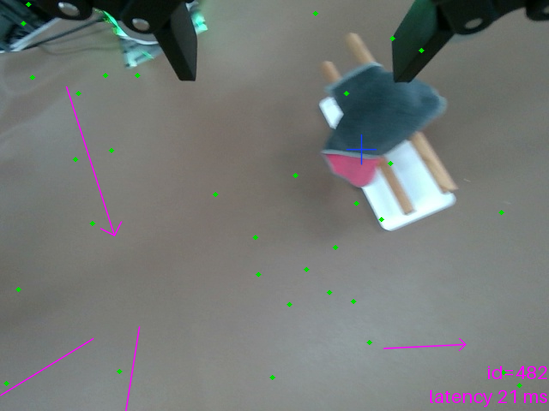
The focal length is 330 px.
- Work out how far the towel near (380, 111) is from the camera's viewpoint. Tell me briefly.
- It's roughly 15.1 inches from the lens.
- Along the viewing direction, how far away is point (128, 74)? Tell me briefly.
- Somewhere near 27.8 inches.
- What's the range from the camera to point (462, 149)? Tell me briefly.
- It's roughly 18.9 inches from the lens.
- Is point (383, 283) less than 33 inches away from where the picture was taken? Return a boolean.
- True
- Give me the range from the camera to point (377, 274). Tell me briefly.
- About 18.8 inches from the camera.
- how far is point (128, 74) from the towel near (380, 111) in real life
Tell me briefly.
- Estimated: 22.3 inches.
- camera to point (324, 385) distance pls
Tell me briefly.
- Approximately 18.4 inches.
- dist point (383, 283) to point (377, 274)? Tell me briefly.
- approx 0.6 inches
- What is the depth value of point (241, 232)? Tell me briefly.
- Maybe 21.8 inches.
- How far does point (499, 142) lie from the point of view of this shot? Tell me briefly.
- 18.5 inches from the camera.
